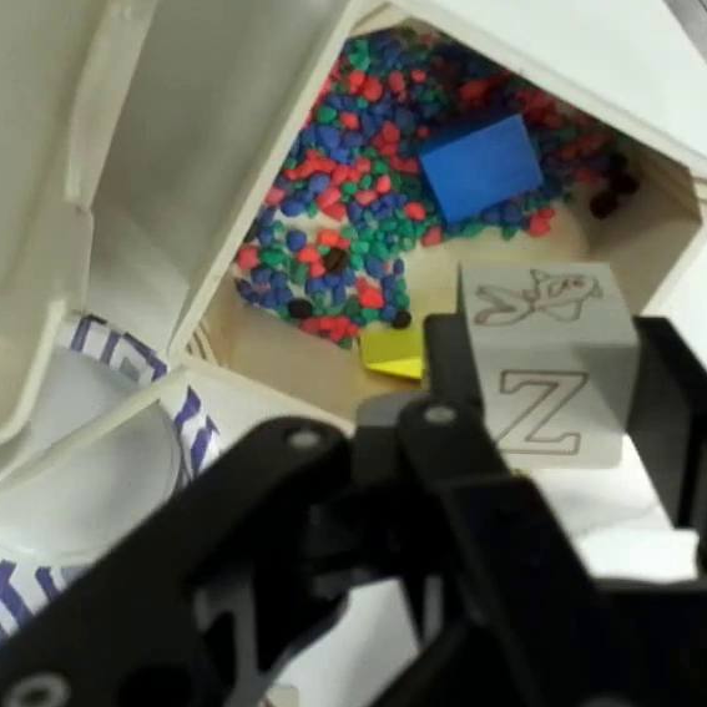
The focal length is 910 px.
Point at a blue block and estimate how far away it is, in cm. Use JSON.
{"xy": [478, 158], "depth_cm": 30.5}
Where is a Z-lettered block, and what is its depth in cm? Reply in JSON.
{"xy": [545, 312], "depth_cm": 16.7}
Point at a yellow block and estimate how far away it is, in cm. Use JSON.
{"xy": [389, 346], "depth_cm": 33.7}
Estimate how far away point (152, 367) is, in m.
0.310
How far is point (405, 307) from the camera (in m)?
0.344
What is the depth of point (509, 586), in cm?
8.6
